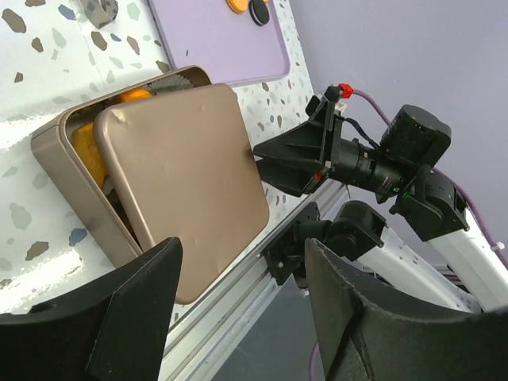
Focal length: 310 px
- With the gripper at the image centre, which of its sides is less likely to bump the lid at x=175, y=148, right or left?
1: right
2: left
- 1
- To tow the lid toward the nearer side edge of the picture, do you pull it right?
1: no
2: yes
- 1
